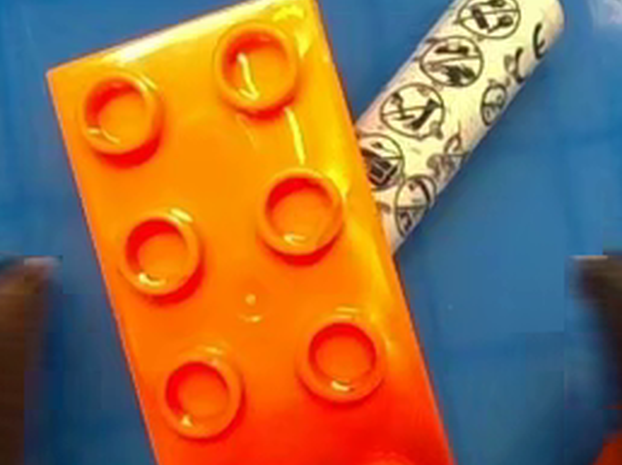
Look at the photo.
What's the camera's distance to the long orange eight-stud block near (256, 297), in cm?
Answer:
10.2
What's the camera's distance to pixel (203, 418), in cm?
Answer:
10.3
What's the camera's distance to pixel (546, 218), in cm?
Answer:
14.4
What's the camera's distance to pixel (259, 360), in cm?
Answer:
10.2
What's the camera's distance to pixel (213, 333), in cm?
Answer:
10.2
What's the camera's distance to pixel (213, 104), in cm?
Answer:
10.3
